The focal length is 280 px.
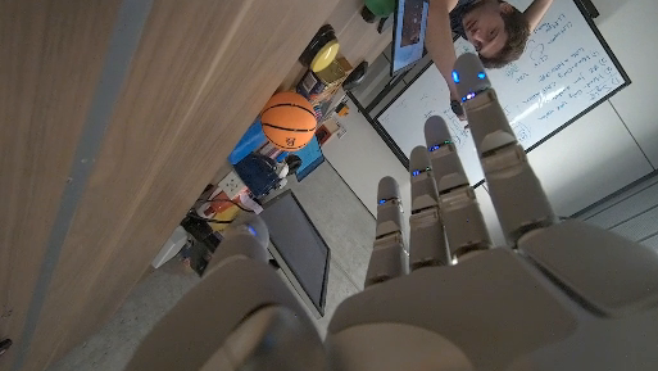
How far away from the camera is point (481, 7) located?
1115 mm

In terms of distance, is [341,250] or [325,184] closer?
[341,250]

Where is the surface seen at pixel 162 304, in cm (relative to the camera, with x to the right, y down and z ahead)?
(-63.0, 42.4, 115.9)

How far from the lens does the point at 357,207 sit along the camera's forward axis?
2445 millimetres

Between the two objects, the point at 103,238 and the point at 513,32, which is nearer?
the point at 103,238

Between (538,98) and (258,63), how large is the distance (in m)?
1.810

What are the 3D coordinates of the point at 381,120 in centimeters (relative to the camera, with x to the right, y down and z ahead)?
(37.5, -41.5, 195.7)

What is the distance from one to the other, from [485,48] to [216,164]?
1144 millimetres

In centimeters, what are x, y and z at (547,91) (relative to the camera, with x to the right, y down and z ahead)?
(126.9, -50.0, 153.3)

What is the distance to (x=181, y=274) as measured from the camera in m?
1.249

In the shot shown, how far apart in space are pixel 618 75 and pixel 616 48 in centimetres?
26.9

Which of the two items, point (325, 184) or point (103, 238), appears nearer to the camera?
point (103, 238)

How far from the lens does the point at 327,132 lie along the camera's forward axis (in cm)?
208.6

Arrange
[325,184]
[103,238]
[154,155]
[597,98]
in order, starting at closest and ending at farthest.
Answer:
[154,155] < [103,238] < [597,98] < [325,184]

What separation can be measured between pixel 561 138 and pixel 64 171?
92.98 inches

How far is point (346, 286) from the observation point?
1.849 m

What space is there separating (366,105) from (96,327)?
1.764 metres

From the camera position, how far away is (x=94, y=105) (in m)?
0.243

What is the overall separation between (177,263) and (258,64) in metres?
1.079

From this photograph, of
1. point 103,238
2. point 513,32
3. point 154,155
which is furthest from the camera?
point 513,32

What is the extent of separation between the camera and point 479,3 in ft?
3.716

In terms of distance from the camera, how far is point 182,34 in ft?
0.810

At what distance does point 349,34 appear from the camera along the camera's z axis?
2.225 feet
